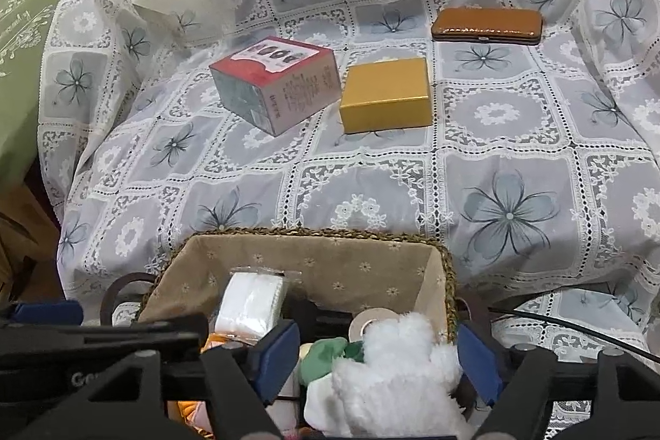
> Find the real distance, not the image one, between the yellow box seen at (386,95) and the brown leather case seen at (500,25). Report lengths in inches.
9.7 in
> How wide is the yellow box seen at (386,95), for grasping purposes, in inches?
3.4 in
